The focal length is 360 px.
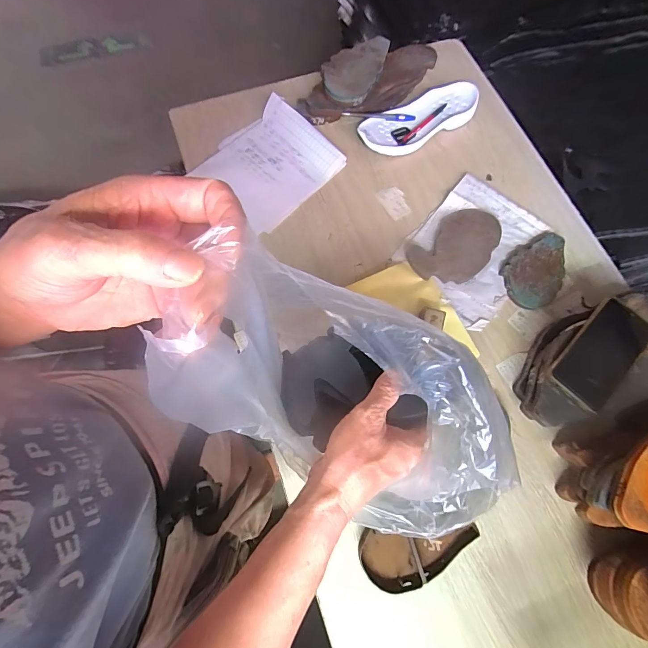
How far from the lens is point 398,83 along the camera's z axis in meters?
0.72

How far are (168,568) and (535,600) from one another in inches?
19.66

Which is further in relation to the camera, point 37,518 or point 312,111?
point 312,111

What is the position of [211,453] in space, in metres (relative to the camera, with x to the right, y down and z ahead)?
(-0.139, 0.158, 0.439)

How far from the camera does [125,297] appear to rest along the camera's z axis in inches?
7.98

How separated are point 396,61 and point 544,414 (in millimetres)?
717

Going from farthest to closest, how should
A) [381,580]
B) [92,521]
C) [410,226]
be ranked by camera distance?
[410,226] > [381,580] > [92,521]

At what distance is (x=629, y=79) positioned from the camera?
0.91 m

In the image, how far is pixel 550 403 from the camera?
19.37 inches

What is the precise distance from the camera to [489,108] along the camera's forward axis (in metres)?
0.76

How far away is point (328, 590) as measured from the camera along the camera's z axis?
1.627 feet

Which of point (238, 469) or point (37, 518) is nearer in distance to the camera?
point (37, 518)

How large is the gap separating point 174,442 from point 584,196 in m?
0.92

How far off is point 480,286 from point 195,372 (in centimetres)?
56.1

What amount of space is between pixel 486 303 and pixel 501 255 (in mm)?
107

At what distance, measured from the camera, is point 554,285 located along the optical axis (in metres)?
0.63

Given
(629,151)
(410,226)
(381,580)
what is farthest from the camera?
(629,151)

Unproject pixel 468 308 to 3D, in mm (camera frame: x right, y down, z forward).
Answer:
(247, -27, 623)

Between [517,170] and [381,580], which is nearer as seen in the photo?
[381,580]

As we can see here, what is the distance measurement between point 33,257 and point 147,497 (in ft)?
0.78

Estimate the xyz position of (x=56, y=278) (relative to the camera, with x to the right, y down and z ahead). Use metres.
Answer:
(-0.116, -0.020, 0.151)

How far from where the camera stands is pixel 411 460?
0.31 meters

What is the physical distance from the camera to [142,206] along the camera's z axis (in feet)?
0.57
